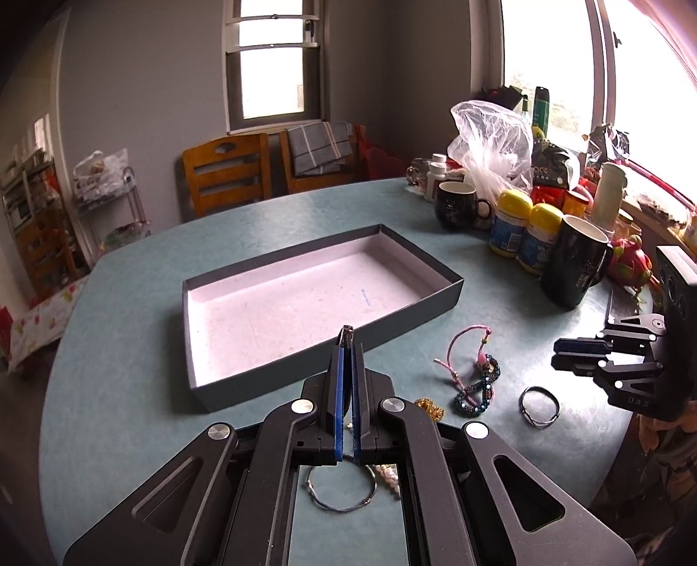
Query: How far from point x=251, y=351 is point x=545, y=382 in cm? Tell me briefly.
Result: Point x=251, y=351 lies at a distance from point x=545, y=382 of about 31.1 centimetres.
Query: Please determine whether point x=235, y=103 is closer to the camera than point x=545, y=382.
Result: no
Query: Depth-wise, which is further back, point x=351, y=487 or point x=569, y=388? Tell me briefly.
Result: Between point x=351, y=487 and point x=569, y=388, the more distant from the lens is point x=569, y=388.
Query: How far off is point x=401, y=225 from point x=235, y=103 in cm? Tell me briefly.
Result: As the crow flies, point x=235, y=103 to point x=401, y=225 is 120.1 centimetres.
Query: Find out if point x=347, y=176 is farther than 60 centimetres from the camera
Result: yes
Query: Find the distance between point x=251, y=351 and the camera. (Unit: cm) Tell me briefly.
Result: Seen from the camera, point x=251, y=351 lies at a depth of 25.7 centimetres.
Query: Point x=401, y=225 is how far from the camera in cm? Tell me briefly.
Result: In camera coordinates, point x=401, y=225 has a depth of 49.5 centimetres.
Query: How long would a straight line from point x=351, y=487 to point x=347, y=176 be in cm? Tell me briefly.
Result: Measured point to point, point x=351, y=487 and point x=347, y=176 are 130.1 centimetres apart.
